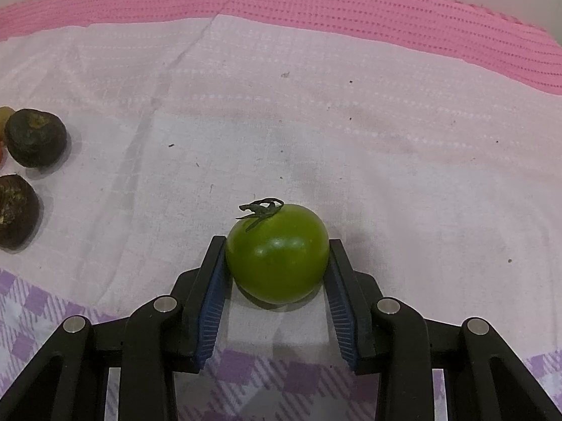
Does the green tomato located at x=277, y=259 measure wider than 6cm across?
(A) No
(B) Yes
A
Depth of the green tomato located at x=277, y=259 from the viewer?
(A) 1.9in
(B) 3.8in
B
